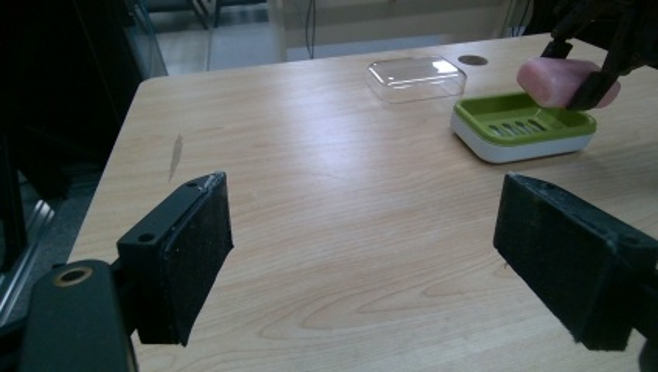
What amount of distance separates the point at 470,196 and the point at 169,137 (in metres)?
0.353

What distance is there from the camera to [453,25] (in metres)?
1.607

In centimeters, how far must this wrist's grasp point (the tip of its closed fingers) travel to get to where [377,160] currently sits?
26.0

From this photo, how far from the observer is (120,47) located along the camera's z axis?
1.239 meters

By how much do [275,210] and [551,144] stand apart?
286mm

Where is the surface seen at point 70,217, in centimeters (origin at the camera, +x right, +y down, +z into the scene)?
(-100.1, 12.2, 129.3)

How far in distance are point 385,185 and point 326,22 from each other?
4.618ft

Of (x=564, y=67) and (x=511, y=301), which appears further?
(x=564, y=67)

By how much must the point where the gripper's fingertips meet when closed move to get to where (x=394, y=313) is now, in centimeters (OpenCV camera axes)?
(3.6, 8.7, 12.2)

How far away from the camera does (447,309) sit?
23.5cm

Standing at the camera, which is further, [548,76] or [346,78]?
[346,78]

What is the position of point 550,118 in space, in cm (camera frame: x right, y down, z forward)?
(26.0, -8.0, 39.4)

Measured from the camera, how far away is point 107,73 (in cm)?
122.0

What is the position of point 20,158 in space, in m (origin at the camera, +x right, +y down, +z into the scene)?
(-1.110, -0.099, 1.204)

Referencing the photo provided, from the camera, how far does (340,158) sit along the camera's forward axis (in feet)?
1.219

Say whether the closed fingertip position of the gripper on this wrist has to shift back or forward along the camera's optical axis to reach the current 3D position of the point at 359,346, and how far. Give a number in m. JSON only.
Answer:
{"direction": "forward", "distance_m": 0.106}

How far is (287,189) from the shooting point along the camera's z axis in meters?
0.335

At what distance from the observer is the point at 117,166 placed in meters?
0.371

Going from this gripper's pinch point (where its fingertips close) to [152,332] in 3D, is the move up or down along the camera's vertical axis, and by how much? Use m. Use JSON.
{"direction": "down", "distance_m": 0.029}

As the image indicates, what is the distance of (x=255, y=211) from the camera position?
0.314 m

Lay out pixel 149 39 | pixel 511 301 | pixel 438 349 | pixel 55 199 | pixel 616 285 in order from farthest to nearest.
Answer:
1. pixel 149 39
2. pixel 55 199
3. pixel 511 301
4. pixel 438 349
5. pixel 616 285

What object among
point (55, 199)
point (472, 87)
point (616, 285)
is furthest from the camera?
point (55, 199)

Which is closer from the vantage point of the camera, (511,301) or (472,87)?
(511,301)

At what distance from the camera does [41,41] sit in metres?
1.112

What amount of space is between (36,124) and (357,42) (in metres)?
1.359

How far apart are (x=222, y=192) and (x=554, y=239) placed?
0.280ft

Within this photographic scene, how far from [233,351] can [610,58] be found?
14.74 inches
